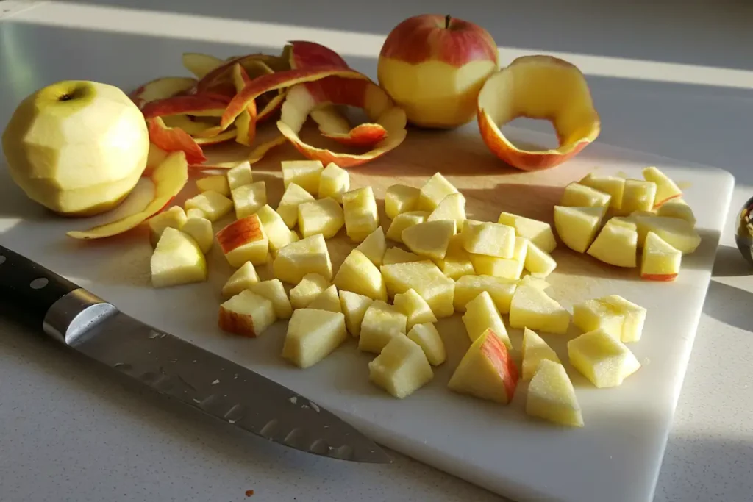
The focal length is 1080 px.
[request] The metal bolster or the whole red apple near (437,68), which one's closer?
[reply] The metal bolster is nearer the lens.
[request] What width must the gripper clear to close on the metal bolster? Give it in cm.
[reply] I'd put it at 2.2 cm.
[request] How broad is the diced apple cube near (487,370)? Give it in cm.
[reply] Best guess: 3.1 cm.
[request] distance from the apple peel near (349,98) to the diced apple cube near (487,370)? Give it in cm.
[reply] Best guess: 27.0 cm.
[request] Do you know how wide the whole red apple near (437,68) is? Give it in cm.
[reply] 7.2 cm
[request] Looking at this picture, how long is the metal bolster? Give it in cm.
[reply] Around 3.2 cm, longest side.
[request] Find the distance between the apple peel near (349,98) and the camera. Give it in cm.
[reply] Somewhere near 69.8 cm.
